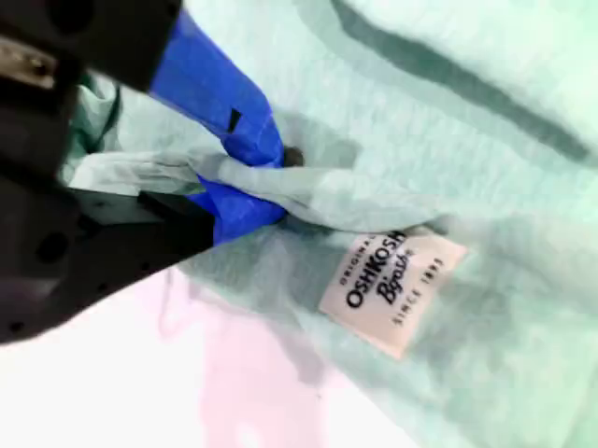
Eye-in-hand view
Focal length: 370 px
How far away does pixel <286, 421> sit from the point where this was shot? Roughly 5.1 in
